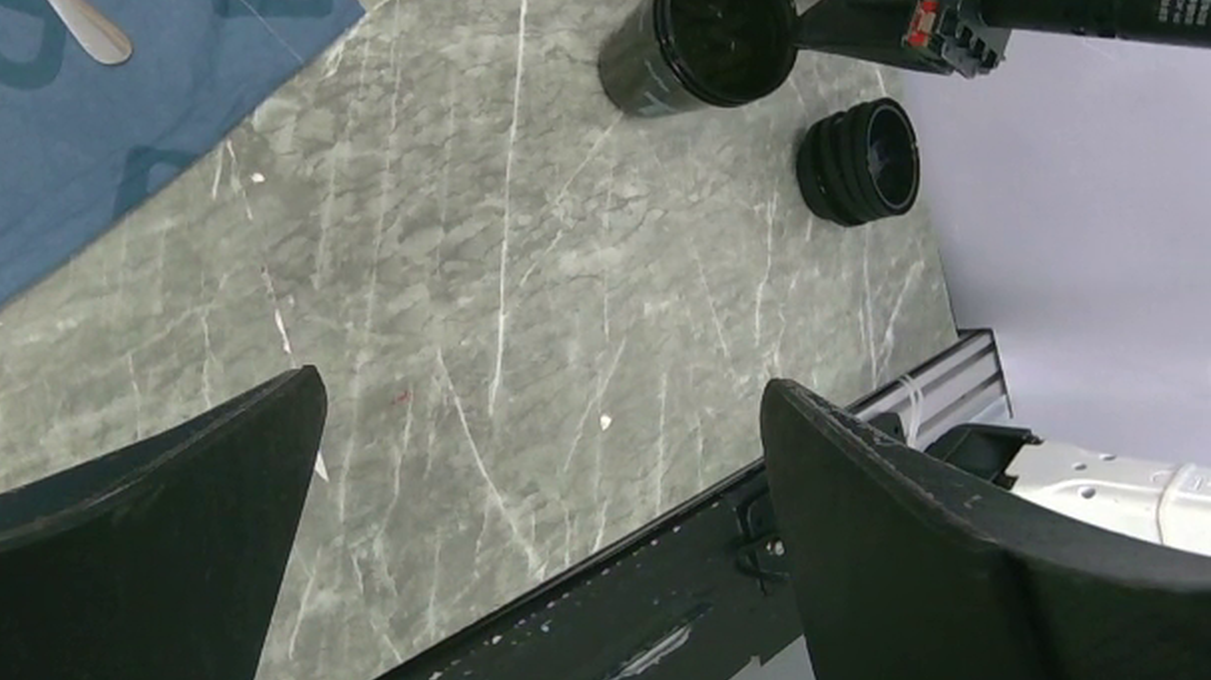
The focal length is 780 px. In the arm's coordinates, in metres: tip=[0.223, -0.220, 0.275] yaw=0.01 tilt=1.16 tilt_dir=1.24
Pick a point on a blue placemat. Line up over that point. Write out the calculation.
Blue placemat: at (114, 114)
Where the gripper would land: (217, 407)
Offset right in the picture ≈ -0.054 m
Offset up in the picture ≈ 0.127 m
Picture right, in the arm's axes = (cos(yaw), sin(yaw)) = (cos(0.01), sin(0.01)) = (1.000, 0.010)
Picture up, in the arm's axes = (-sin(yaw), cos(yaw)) = (-0.010, 1.000)
Move = offset right · picture right + offset up · picture up = -0.054 · (1.000, 0.010) + 0.127 · (-0.010, 1.000) = (-0.055, 0.126) m
Target = tip + move = (0.223, -0.220) + (-0.055, 0.126) = (0.168, -0.094) m
Distance to move = √((-0.055)² + 0.126²) = 0.137 m
Lined up to begin with (within 0.02 m)? 0.137 ≥ 0.02, so no
